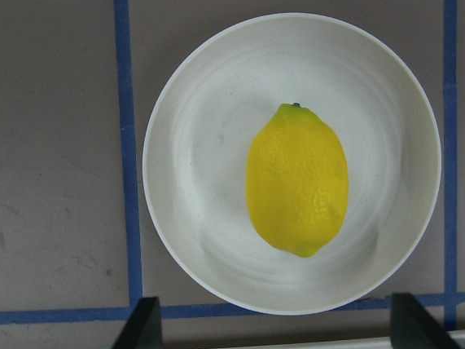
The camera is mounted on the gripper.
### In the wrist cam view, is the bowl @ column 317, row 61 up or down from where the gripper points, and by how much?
Up 11.8 cm

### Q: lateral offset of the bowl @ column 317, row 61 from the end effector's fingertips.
Right 3.7 cm

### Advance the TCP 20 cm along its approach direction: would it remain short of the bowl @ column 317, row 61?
No

